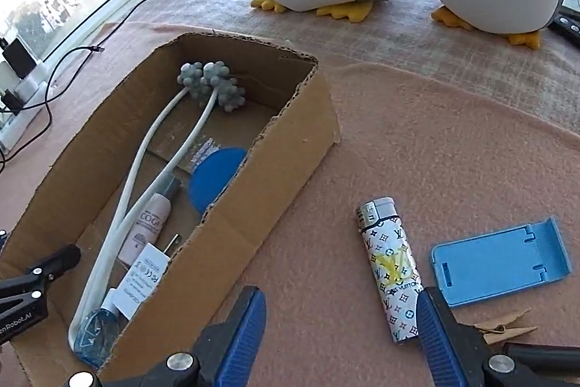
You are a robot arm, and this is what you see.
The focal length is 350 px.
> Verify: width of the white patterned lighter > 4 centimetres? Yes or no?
no
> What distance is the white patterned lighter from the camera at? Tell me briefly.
Around 19 centimetres.
